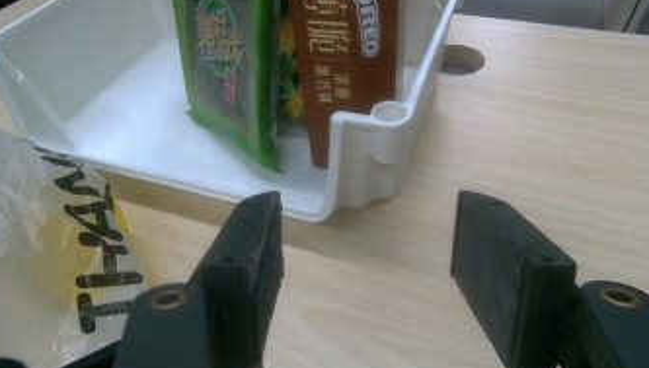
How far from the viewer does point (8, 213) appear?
166 millimetres

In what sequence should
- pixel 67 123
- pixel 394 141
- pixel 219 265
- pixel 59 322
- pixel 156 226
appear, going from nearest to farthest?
1. pixel 219 265
2. pixel 59 322
3. pixel 394 141
4. pixel 156 226
5. pixel 67 123

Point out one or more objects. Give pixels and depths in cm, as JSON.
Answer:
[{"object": "white tray", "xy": [377, 156], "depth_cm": 20.8}]

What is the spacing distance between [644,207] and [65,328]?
0.998 feet

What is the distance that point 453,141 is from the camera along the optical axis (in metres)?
0.297

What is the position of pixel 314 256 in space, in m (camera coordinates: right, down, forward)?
(-0.006, 0.042, 0.243)

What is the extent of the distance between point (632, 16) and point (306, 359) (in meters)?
1.600

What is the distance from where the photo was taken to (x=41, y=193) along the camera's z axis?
0.185 meters

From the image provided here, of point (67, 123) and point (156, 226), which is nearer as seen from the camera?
point (156, 226)

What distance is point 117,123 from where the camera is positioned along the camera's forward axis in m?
0.343

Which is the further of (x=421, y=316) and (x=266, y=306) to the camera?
(x=421, y=316)

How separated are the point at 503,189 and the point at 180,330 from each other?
0.244 meters

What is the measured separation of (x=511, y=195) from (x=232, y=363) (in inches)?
9.03

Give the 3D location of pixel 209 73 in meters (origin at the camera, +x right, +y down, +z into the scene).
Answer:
(-0.079, -0.076, 0.293)

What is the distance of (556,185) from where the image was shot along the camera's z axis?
0.860 ft

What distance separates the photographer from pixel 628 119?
297 millimetres

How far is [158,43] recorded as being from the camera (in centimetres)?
42.0

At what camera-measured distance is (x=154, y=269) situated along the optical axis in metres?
0.247
